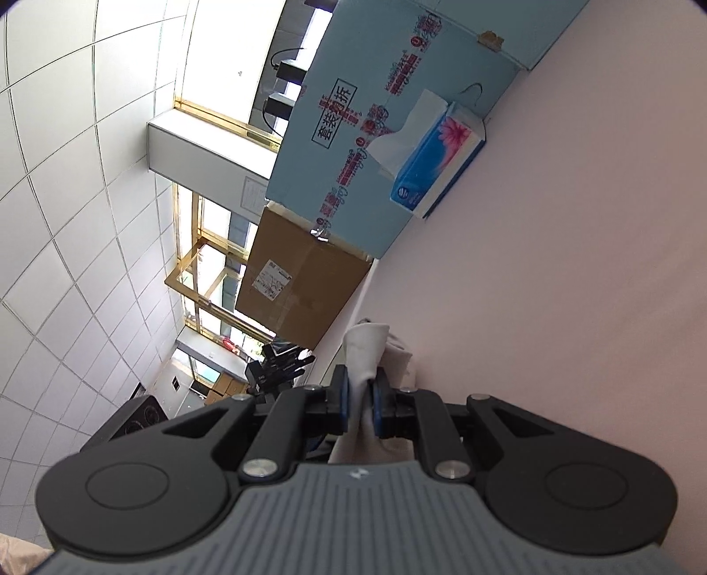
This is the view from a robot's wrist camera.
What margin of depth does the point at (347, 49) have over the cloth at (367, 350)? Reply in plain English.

Depth difference is 262mm.

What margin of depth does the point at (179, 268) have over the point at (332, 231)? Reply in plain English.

Depth difference is 2835mm.

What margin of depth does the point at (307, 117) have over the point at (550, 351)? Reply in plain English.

Depth difference is 382mm.

